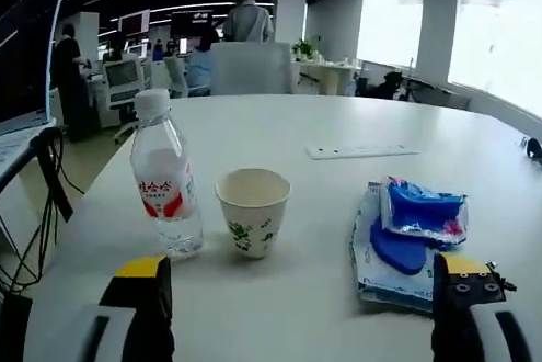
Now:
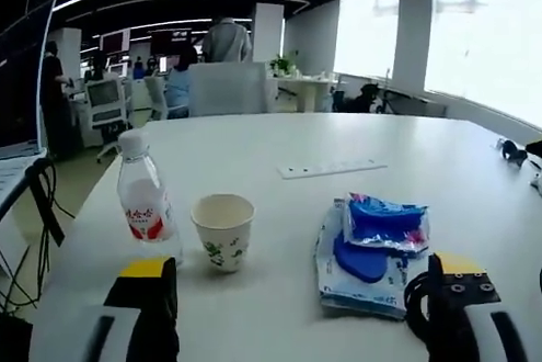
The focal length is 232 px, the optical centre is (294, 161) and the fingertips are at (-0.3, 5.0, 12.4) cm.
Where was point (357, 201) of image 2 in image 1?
[396, 185]
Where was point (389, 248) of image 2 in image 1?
[428, 238]
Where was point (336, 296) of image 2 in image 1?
[378, 289]
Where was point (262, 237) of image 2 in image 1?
[293, 221]
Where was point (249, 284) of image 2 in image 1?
[279, 272]
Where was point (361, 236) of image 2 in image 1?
[401, 223]
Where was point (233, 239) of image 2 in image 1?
[265, 221]
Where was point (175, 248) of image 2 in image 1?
[195, 229]
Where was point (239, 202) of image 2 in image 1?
[272, 178]
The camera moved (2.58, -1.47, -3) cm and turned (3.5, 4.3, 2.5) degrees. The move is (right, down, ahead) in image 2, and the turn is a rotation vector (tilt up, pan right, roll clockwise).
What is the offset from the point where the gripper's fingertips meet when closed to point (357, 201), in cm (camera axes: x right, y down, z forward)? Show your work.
Match in image 1: (396, 185)
Lens distortion: too large to triangulate
Depth by eye ~ 36.0 cm
Right of the camera ~ 10.1 cm
Down from the camera ~ 6.3 cm
Offset = (right, down, depth) - fingertips = (10.1, 6.3, 36.0) - (-0.3, 5.0, 12.4) = (10.4, 1.3, 23.6) cm
Is that point where the fingertips would close? no
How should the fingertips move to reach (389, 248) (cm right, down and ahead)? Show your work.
Match in image 1: (428, 238)
Lens distortion: too large to triangulate
Depth by eye ~ 29.6 cm
Right of the camera ~ 13.5 cm
Down from the camera ~ 12.4 cm
Offset = (right, down, depth) - fingertips = (13.5, 12.4, 29.6) - (-0.3, 5.0, 12.4) = (13.8, 7.4, 17.2) cm
Is that point where the fingertips would close? no
